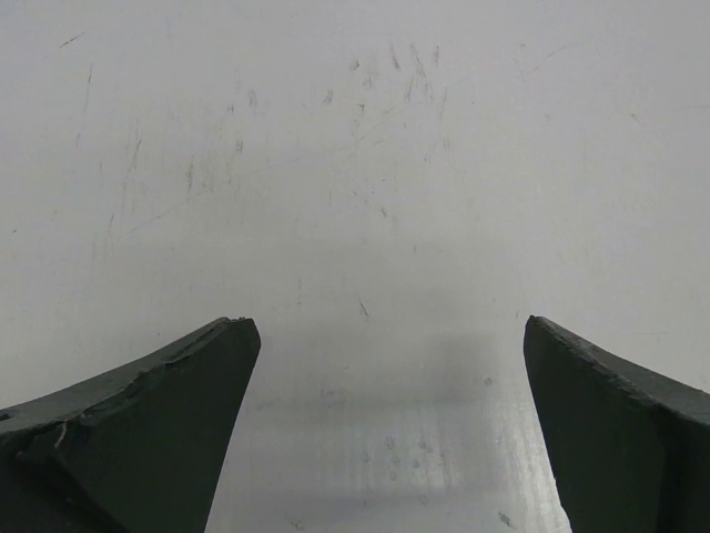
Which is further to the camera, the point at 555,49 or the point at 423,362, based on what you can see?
the point at 555,49

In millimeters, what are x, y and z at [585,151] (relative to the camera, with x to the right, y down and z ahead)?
(110, -55, 223)

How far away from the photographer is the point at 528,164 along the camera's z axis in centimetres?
22.3

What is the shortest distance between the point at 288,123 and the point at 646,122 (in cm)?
17.4

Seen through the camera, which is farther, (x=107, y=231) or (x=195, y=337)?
(x=107, y=231)

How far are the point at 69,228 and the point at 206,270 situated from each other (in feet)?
0.215

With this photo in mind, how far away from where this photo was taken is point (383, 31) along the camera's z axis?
0.251m

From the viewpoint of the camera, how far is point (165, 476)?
97mm

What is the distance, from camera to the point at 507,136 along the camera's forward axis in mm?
228

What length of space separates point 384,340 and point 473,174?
8.8 centimetres

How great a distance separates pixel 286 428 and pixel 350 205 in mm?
98

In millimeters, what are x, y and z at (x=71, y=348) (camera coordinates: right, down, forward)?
(-115, 33, 203)

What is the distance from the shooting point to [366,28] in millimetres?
252

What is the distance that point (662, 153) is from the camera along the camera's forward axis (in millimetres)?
219

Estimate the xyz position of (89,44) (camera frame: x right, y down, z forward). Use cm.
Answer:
(-13.5, -11.2, 25.3)

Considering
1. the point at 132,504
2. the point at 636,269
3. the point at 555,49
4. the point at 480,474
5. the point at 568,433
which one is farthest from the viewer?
the point at 555,49

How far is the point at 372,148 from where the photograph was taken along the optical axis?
0.751 feet

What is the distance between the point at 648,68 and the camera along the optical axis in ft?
0.766

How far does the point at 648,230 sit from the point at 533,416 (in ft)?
0.329

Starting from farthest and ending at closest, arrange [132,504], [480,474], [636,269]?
[636,269], [480,474], [132,504]

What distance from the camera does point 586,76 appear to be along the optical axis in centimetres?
23.5

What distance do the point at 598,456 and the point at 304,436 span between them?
0.398ft

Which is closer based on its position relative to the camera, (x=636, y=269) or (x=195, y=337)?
(x=195, y=337)
